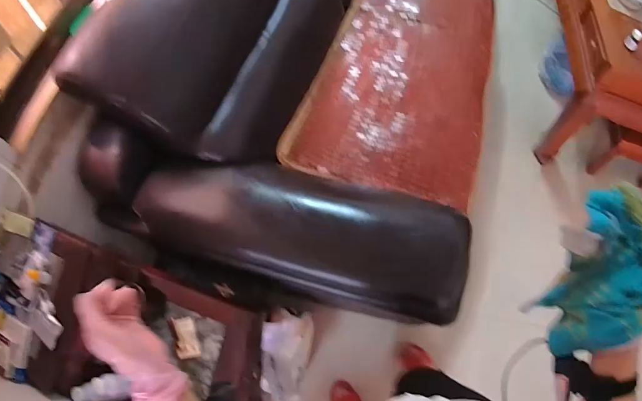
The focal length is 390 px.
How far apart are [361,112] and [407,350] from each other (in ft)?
2.685

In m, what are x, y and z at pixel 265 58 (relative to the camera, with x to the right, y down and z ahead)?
(-0.153, -0.385, 0.991)

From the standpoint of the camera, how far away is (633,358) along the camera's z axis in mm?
290

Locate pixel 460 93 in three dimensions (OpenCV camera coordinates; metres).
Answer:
(0.444, -0.343, 1.141)

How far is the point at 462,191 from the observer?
1023 millimetres

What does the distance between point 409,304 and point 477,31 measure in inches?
39.94

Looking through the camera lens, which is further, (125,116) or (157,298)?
(157,298)

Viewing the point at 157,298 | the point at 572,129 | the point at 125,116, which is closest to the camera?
the point at 125,116

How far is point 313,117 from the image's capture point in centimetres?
109.0

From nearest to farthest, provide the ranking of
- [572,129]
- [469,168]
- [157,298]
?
[157,298]
[469,168]
[572,129]

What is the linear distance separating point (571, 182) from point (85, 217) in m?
1.778

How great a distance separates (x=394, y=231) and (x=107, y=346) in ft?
1.987

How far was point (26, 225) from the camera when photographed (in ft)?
2.131

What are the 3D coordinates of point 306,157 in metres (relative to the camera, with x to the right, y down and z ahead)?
(-0.040, -0.116, 1.034)

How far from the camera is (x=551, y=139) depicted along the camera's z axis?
1.325 m

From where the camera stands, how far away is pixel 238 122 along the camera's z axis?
91.9 centimetres

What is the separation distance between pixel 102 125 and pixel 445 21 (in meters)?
1.176

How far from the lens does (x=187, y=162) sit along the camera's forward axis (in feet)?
2.765

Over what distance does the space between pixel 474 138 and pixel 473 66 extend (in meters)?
0.293

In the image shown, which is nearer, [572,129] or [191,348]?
[191,348]

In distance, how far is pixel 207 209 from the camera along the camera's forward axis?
32.14 inches

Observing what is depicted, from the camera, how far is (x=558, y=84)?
57.19 inches

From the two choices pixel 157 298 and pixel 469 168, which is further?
pixel 469 168
